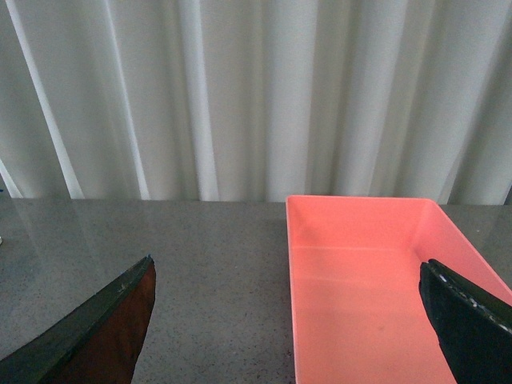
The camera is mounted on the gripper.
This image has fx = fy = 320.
[INFO] hand-frame displacement to the pink bin at pixel x=359, y=305 (millimetres): 141 to the right; 298 down; 244 forward
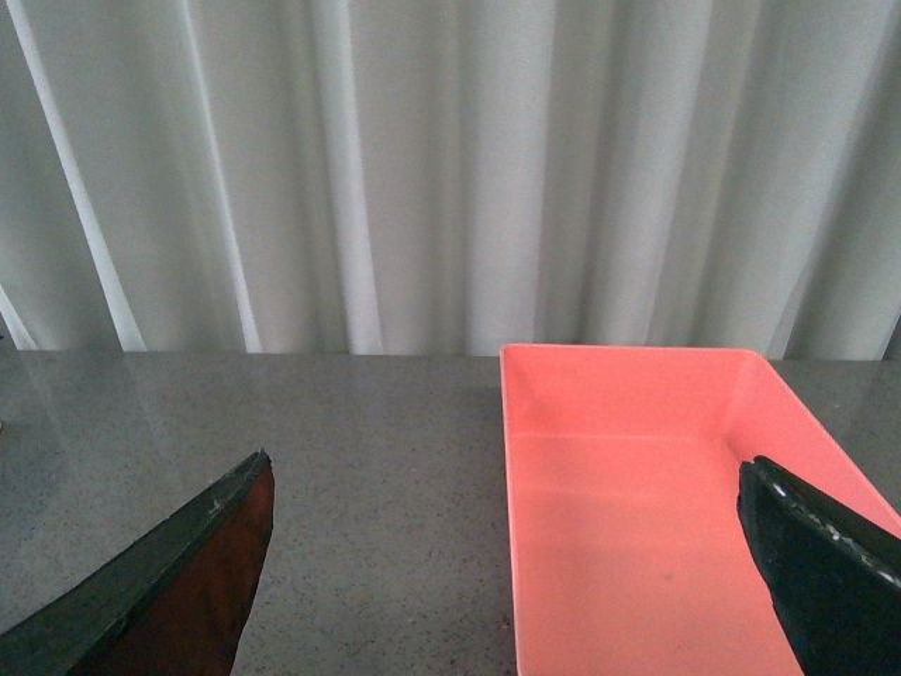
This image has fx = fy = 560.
[INFO] hand-frame displacement to the bin at pixel x=634, y=509 (millimetres): 152 to the right; 300 down; 277 forward
